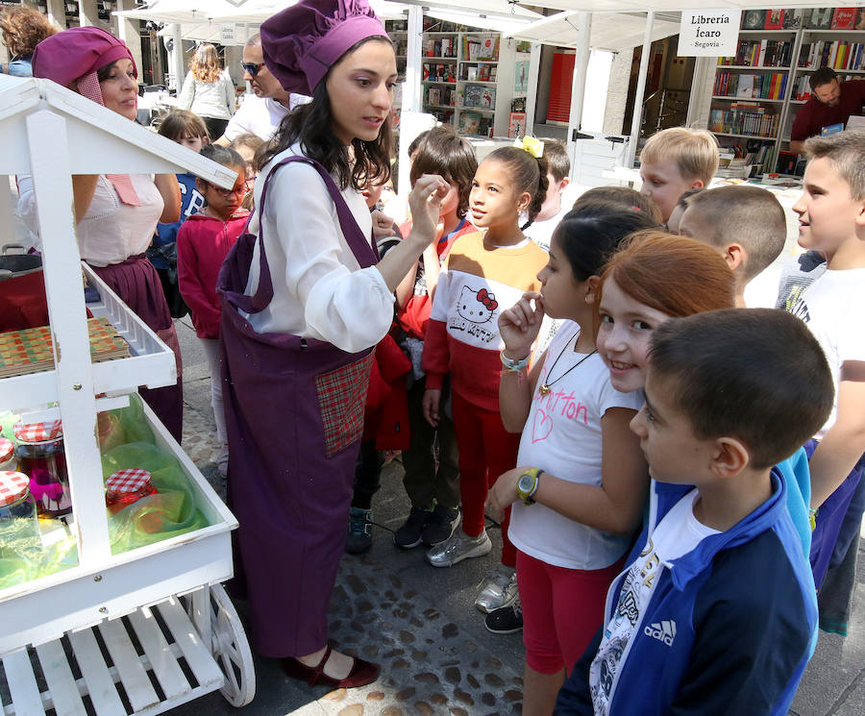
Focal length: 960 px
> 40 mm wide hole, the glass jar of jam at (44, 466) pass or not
nope
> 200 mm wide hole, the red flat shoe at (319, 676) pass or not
yep
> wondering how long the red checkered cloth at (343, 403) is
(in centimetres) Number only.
21.7
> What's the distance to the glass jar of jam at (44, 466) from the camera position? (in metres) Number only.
2.067
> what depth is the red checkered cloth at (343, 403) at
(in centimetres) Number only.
222.0
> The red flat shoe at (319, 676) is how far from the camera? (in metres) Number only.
2.384
